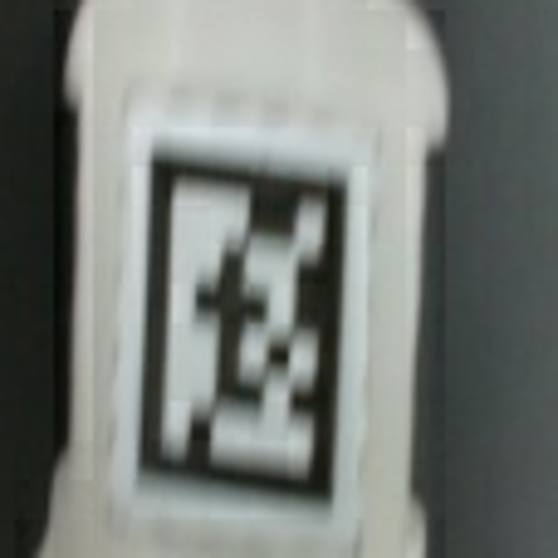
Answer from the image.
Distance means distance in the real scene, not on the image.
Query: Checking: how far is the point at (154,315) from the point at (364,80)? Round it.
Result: 1 in.
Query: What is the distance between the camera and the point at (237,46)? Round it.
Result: 3 in.
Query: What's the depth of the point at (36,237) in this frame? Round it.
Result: 5 in.
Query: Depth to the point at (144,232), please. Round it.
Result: 3 in.
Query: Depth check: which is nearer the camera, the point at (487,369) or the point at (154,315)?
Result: The point at (154,315).
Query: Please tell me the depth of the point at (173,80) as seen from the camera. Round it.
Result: 3 in.
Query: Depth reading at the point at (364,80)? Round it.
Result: 3 in.
